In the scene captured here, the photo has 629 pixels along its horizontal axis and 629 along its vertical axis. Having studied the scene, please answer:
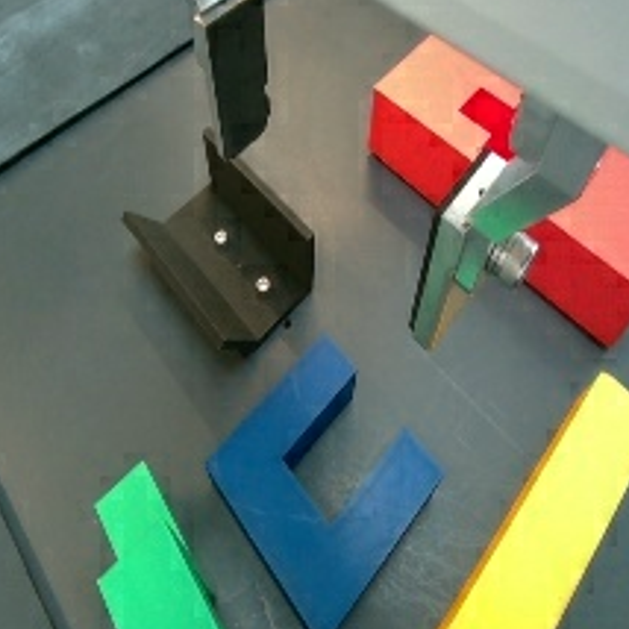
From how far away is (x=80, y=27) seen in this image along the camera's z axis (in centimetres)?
43.1

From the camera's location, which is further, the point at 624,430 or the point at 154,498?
the point at 624,430

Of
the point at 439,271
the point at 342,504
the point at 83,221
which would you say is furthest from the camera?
the point at 83,221

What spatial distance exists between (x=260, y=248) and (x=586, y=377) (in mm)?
251

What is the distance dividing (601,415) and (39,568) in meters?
0.344

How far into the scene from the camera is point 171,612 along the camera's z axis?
0.563 ft

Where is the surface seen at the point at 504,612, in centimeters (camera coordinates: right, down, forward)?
(9.5, 11.2, 23.0)

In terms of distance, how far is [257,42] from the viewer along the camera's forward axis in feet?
0.525

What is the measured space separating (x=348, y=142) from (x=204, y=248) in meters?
0.158

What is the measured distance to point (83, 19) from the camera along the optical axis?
43.2 cm

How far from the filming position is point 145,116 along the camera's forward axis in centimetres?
44.2

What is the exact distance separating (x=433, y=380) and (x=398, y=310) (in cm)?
4.9

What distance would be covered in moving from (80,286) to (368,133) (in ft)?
0.894

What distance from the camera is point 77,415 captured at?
31.0cm

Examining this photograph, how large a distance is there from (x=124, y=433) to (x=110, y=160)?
0.209 meters

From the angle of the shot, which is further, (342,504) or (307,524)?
(342,504)

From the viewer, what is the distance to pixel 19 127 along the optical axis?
0.407 metres

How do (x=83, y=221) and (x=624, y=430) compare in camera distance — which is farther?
(x=83, y=221)

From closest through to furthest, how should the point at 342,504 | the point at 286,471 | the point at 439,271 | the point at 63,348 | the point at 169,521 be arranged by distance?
1. the point at 439,271
2. the point at 169,521
3. the point at 286,471
4. the point at 342,504
5. the point at 63,348

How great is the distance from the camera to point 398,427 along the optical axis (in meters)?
0.311

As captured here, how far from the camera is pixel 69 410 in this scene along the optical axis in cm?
31.2

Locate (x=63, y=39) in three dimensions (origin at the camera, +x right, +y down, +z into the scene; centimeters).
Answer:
(-23.8, -19.6, 42.4)

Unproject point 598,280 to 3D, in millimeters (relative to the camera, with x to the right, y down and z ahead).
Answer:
(193, -17, 314)
